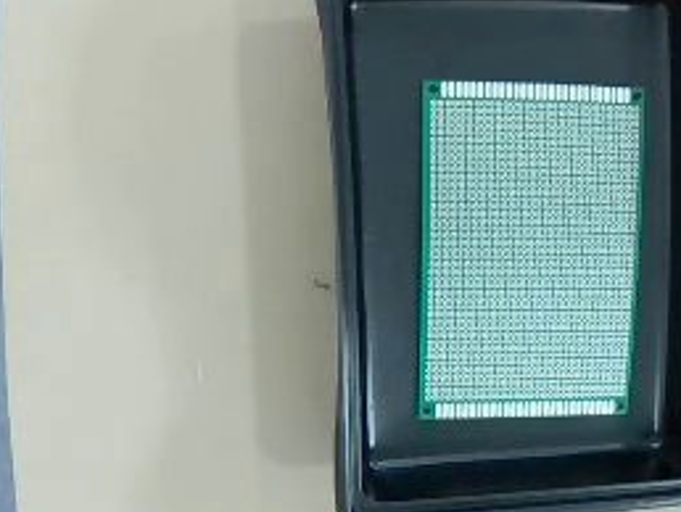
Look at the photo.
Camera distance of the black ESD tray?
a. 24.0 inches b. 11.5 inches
b
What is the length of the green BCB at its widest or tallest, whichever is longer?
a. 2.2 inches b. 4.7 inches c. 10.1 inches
b
